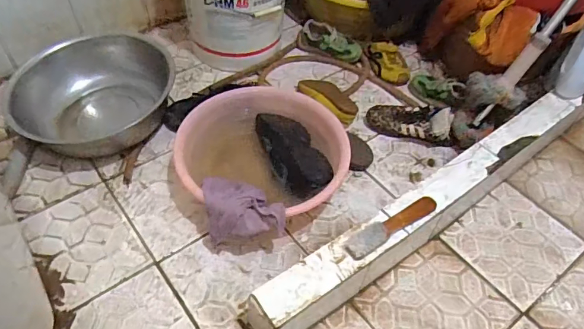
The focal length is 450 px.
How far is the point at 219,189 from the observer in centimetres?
90.7

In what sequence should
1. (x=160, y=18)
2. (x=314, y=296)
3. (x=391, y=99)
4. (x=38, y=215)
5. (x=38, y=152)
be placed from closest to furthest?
(x=314, y=296) → (x=38, y=215) → (x=38, y=152) → (x=391, y=99) → (x=160, y=18)

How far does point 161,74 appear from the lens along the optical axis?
3.631 ft

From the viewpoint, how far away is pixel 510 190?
3.377ft

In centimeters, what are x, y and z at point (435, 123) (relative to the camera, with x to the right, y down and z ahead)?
(34.4, -9.7, 108.6)

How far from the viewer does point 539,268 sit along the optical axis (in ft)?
2.978

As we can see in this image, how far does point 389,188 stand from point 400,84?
0.359 meters

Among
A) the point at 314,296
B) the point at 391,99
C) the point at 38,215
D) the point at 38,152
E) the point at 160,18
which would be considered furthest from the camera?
the point at 160,18

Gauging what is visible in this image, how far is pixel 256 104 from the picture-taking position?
3.385 feet

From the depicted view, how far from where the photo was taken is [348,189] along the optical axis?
1.028 metres

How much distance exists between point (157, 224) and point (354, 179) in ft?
1.462

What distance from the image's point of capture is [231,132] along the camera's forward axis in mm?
1004

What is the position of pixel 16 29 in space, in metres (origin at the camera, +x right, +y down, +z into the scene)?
(-0.701, -0.342, 1.152)

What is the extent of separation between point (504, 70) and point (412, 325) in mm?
633

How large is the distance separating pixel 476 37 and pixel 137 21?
3.062 feet

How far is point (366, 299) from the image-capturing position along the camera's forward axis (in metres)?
0.853

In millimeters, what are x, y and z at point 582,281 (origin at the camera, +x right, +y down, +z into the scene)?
(570, 230, 889)

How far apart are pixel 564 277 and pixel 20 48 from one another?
138.3 centimetres

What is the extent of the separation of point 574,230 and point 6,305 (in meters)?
1.058

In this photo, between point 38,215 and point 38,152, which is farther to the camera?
point 38,152

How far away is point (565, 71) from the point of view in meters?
1.043

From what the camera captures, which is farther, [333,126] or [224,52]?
[224,52]

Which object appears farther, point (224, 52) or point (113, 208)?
point (224, 52)
